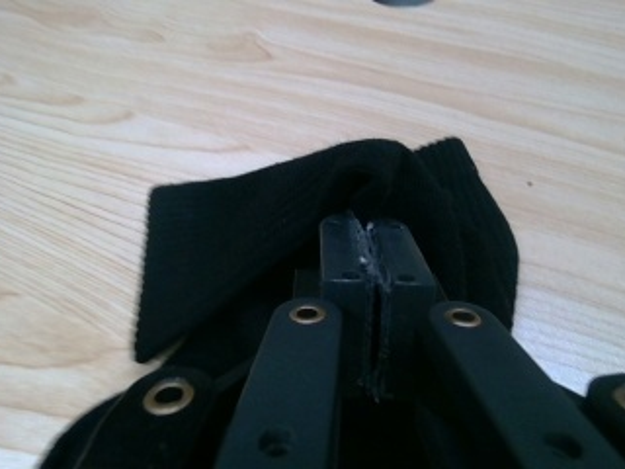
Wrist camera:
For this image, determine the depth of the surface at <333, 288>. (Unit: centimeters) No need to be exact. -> 8 cm
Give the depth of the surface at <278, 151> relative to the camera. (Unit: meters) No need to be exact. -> 0.19 m
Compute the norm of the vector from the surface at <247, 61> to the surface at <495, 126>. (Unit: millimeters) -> 130 mm
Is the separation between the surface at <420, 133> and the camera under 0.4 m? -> yes
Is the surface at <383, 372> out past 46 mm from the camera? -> yes
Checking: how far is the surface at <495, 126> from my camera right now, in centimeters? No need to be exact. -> 19 cm
